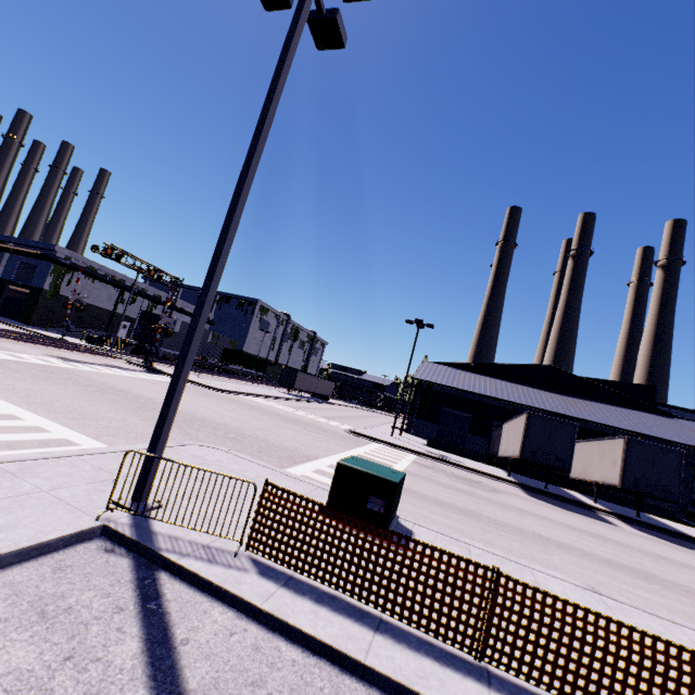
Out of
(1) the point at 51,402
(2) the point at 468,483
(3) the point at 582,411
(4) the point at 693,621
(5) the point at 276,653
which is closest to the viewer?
(5) the point at 276,653

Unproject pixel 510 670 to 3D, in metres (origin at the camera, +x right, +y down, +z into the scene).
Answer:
(1.88, 3.72, 4.00)

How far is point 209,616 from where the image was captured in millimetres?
3758

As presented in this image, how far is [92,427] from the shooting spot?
975 cm

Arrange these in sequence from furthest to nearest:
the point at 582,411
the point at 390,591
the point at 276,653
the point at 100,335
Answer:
the point at 100,335 → the point at 582,411 → the point at 390,591 → the point at 276,653

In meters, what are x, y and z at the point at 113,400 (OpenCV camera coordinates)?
(-9.52, 2.14, 14.14)

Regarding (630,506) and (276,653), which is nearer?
(276,653)

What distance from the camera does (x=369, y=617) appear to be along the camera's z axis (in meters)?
4.25

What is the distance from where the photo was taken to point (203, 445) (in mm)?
9922

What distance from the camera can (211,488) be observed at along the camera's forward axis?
275 inches

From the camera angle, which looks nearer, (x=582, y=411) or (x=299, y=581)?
(x=299, y=581)

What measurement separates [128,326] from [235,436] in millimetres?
52904

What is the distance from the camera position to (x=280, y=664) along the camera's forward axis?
339 cm

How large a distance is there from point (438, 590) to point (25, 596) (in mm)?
4341

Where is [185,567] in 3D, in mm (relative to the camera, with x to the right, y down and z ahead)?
(-1984, 2687, 4246)

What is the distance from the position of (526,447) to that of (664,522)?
34.4 feet

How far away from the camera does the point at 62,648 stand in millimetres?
2939

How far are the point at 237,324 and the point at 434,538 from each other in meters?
68.5

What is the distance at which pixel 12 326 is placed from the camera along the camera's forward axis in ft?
123

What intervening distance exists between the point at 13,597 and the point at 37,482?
2.54 m

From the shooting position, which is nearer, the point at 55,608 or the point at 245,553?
the point at 55,608

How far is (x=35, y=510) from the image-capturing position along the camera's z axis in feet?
14.9

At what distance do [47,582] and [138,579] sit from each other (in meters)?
0.85
